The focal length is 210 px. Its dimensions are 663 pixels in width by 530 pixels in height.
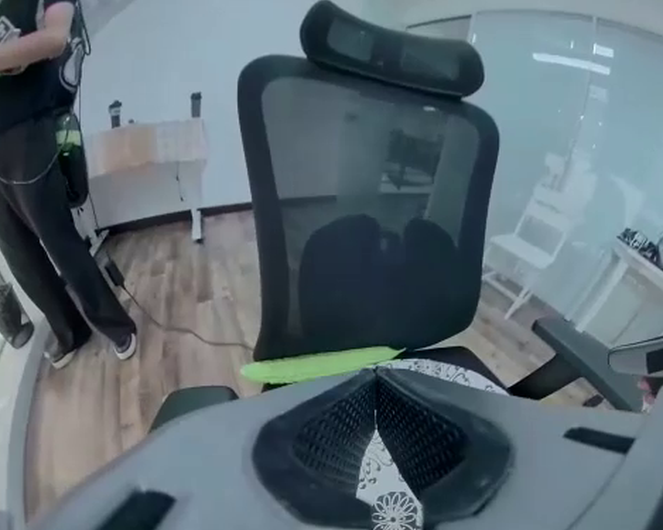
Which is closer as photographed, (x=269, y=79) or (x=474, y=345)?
(x=269, y=79)

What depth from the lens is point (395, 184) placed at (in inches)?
13.04

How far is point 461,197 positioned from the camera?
35.6cm

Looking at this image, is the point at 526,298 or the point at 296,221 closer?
the point at 296,221

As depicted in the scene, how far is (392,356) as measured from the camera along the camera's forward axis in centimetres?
41.6

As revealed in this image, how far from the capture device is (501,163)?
1265 millimetres

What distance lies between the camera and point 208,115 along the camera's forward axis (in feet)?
4.528

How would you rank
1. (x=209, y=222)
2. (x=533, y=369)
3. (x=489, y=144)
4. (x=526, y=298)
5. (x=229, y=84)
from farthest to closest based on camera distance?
(x=209, y=222)
(x=229, y=84)
(x=526, y=298)
(x=533, y=369)
(x=489, y=144)

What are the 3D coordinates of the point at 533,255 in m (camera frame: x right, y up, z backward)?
(1.193, 0.060, -0.939)

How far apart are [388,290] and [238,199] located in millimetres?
1935

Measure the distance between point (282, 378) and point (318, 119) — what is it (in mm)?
412

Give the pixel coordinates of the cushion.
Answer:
(392, 506)

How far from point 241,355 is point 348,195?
79.5cm

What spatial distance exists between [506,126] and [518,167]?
34.4cm

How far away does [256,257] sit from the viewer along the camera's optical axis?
55.01 inches

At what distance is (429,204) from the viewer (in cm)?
34.7

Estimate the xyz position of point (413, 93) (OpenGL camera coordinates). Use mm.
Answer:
(135, 307, -301)

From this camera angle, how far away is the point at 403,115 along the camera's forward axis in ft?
1.010
